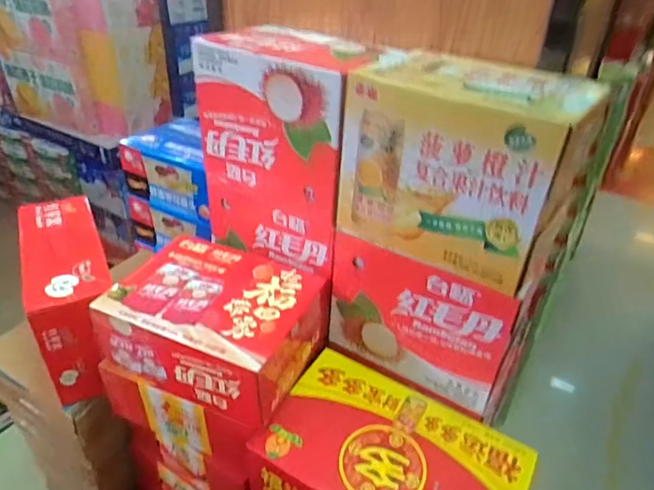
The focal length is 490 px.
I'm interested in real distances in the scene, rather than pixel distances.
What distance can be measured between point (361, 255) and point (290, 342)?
0.156 metres

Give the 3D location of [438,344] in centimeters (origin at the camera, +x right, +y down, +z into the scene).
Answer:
(15.3, 13.7, 67.9)

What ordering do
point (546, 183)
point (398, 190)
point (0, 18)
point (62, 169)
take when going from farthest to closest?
point (62, 169) > point (0, 18) > point (398, 190) > point (546, 183)

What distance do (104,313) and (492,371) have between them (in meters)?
0.528

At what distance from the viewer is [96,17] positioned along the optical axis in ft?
6.624

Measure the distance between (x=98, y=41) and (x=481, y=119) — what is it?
6.592 feet

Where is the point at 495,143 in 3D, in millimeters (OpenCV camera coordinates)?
(171, -103, 500)

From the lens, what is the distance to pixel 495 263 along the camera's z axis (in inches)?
22.31

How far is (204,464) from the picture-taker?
770mm

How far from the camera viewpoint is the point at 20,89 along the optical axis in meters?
2.323

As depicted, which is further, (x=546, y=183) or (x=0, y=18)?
(x=0, y=18)

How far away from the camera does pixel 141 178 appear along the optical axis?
3.821ft

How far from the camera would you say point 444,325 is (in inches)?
25.93

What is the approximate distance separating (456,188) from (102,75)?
1.998m

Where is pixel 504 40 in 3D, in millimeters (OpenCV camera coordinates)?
(227, -262, 633)

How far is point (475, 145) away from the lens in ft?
1.691

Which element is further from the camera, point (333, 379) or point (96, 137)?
point (96, 137)

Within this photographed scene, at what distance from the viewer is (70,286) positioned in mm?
747

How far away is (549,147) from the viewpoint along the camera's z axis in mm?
468

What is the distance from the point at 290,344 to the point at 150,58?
1896mm

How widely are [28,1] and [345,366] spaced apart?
207.8 cm

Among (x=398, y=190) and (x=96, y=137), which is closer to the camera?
(x=398, y=190)

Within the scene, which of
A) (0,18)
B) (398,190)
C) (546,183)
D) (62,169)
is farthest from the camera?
(62,169)
